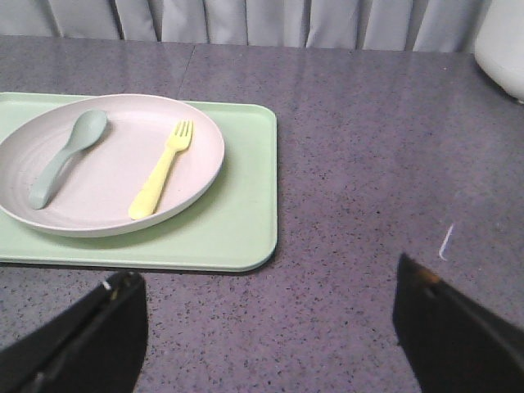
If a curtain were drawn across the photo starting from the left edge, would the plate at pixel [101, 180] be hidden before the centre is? yes
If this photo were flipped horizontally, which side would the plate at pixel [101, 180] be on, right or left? right
